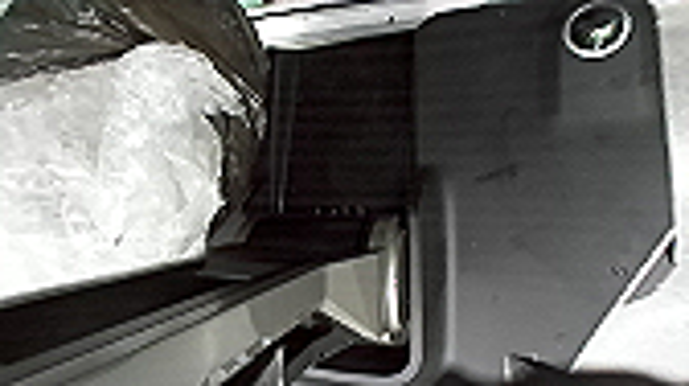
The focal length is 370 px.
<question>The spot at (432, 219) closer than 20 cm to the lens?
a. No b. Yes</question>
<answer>a</answer>
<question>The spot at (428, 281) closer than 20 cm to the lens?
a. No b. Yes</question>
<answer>a</answer>
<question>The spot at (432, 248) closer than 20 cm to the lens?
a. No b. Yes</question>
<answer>a</answer>
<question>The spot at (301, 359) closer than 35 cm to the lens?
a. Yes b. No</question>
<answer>a</answer>
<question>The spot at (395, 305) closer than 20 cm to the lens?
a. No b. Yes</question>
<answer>a</answer>
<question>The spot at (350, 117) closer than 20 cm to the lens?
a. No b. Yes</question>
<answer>a</answer>
